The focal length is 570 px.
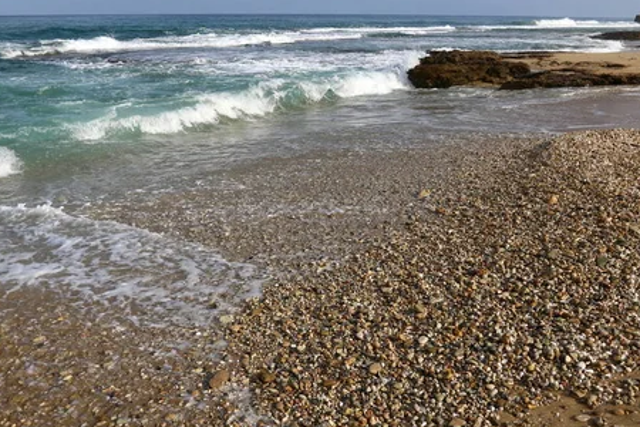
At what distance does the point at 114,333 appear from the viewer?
181 inches

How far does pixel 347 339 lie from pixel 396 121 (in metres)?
9.85

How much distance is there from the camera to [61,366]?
4156 mm

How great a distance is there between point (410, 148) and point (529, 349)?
6.77 metres

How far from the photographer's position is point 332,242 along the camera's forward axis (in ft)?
20.6

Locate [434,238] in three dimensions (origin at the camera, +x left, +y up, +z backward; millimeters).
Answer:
(-1252, -273, -6253)

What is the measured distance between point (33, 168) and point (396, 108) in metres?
9.63

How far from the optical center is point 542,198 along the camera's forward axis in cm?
733

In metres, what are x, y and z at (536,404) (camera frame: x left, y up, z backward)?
(-1.38, -1.22, -3.65)

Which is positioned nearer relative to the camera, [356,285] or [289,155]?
[356,285]

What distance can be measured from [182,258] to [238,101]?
962cm

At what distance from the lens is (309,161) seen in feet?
32.0

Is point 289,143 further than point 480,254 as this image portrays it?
Yes

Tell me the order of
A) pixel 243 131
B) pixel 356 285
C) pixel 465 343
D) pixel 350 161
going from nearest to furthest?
pixel 465 343, pixel 356 285, pixel 350 161, pixel 243 131

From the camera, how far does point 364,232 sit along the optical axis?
655cm

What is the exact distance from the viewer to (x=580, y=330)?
4356mm

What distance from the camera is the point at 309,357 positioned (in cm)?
417

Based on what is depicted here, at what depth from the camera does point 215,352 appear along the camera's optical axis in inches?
171

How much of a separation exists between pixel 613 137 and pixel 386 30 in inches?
2179

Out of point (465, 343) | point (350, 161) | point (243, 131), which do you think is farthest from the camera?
point (243, 131)

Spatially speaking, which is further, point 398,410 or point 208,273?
point 208,273

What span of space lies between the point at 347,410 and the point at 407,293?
1648 mm

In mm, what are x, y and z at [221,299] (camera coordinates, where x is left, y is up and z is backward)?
(899, -782, -5118)
